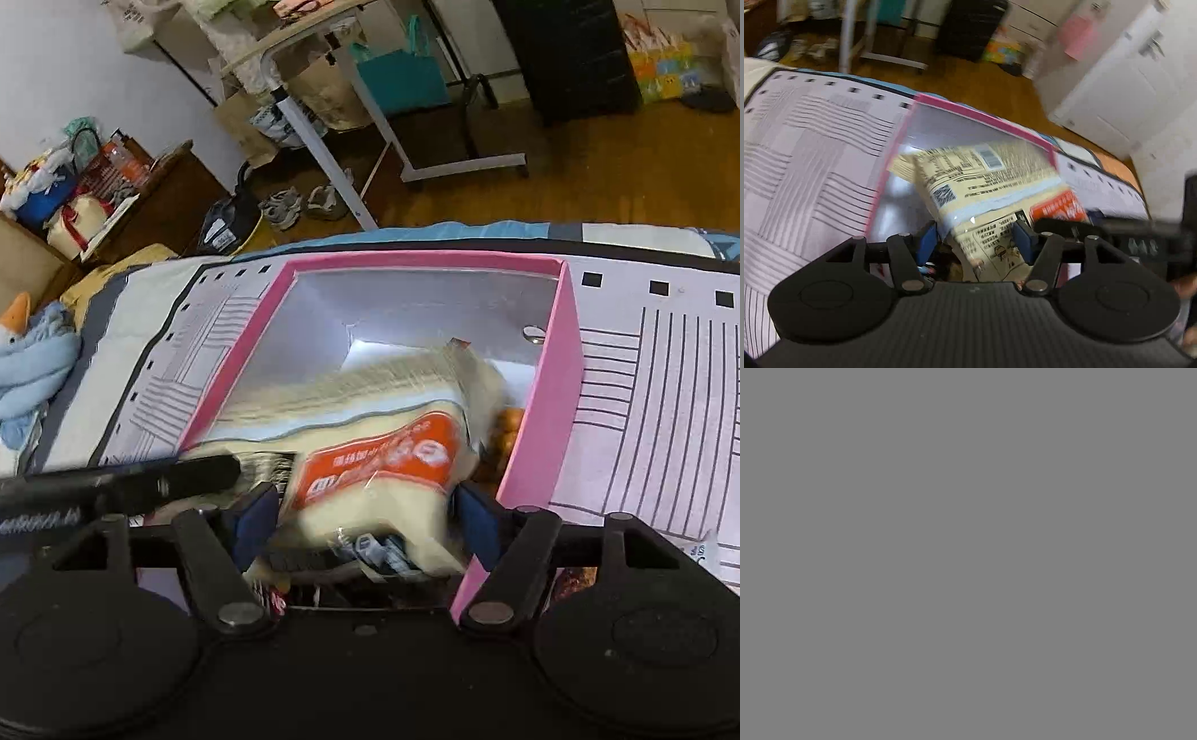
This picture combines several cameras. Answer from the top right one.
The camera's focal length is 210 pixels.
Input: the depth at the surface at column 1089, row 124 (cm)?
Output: Approx. 132.7 cm
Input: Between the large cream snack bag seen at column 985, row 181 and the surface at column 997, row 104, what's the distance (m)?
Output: Approx. 1.144 m
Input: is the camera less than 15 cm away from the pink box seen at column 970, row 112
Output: No
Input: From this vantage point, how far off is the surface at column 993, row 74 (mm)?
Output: Approx. 1359 mm
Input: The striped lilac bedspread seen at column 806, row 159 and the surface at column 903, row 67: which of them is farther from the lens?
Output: The surface at column 903, row 67
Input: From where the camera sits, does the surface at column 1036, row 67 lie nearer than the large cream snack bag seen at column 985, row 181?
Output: No
